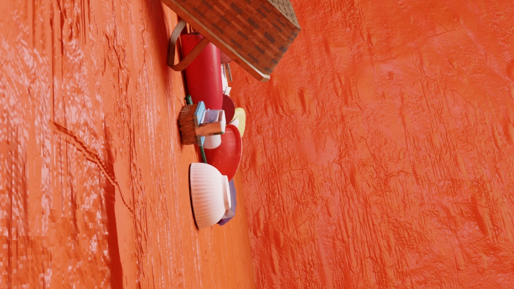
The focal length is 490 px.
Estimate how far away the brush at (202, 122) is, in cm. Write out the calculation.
Edge pixels: (178, 124), (226, 124)
Actual span across the view ≈ 8.4 cm
Apparent span = 226 − 178 = 48 px
Depth = focal length × actual span / apparent span = 490 × 8.4 / 48 = 85.8 cm
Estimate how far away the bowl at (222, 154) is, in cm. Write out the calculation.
Edge pixels: (236, 127), (208, 163)
Actual span across the view ≈ 10.0 cm
Apparent span = √((236 − 208)² + (163 − 127)²) = 46 px
Depth = focal length × actual span / apparent span = 490 × 10.0 / 46 = 106.5 cm
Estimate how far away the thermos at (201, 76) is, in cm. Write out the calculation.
Edge pixels: (197, 33), (207, 108)
Actual span across the view ≈ 15.4 cm
Apparent span = √((207 − 197)² + (108 − 33)²) = 76 px
Depth = focal length × actual span / apparent span = 490 × 15.4 / 76 = 99.3 cm
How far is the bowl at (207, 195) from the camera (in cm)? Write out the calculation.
Edge pixels: (203, 162), (209, 226)
Actual span across the view ≈ 11.6 cm
Apparent span = √((209 − 203)² + (226 − 162)²) = 64 px
Depth = focal length × actual span / apparent span = 490 × 11.6 / 64 = 88.8 cm
